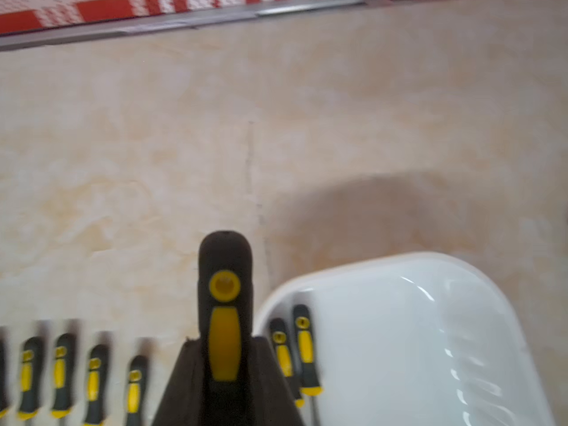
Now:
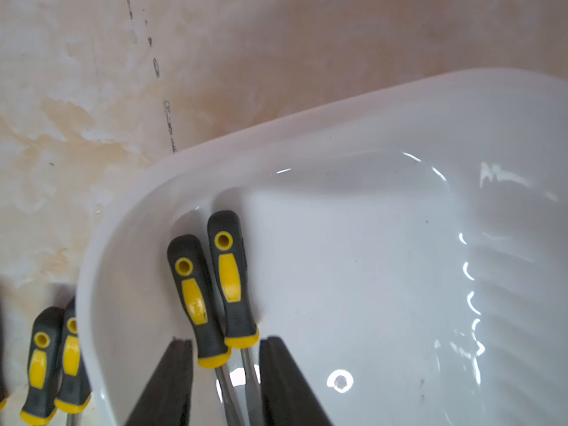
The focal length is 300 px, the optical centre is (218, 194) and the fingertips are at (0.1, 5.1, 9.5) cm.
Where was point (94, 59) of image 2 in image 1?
[227, 213]
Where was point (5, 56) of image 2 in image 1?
[177, 207]
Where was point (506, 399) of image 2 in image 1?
out of view
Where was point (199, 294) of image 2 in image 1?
[288, 355]
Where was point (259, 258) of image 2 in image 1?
[323, 337]
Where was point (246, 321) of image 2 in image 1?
[313, 376]
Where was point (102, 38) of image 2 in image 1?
[232, 202]
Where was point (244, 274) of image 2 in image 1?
[314, 345]
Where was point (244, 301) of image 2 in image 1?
[313, 363]
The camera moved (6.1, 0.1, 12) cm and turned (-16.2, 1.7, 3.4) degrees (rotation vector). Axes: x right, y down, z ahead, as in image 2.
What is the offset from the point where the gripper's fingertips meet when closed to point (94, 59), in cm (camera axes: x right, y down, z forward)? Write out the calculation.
Same point in image 1: (227, 213)
Lens distortion: small
With the camera's turn undone = (227, 213) rotated by (16.2, -1.7, -3.4) degrees = (217, 127)
Shift in x = 217 - 94 = 123 px
Pixels from centre = 217 - 218 = -1 px
Depth = (focal length * move right - pixels from centre * move ahead) / shift = (300 * 6.1 - (-1) * 12) / 123 = (1830 - (-12)) / 123 = 1842 / 123 = 15.0 cm
Right of the camera: about -6.2 cm
Down from the camera: about -6.3 cm
Offset = (right, down, depth) - fingertips = (-6.2, -6.3, 15.0) - (0.1, 5.1, 9.5) = (-6.3, -11.4, 5.5) cm
If I closed now, would that point be between the fingertips? no
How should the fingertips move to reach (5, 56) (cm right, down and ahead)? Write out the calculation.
Same point in image 1: (177, 207)
Lens distortion: small
With the camera's turn undone = (177, 207) rotated by (16.2, -1.7, -3.4) degrees = (165, 123)
Shift in x = 165 - 5 = 160 px
Pixels from centre = 165 - 218 = -53 px
Depth = (focal length * move right - pixels from centre * move ahead) / shift = (300 * 6.1 - (-53) * 12) / 160 = (1830 - (-636)) / 160 = 2466 / 160 = 15.4 cm
Right of the camera: about -11.0 cm
Down from the camera: about -6.6 cm
Offset = (right, down, depth) - fingertips = (-11.0, -6.6, 15.4) - (0.1, 5.1, 9.5) = (-11.1, -11.7, 5.9) cm
If I closed now, would that point be between the fingertips? no
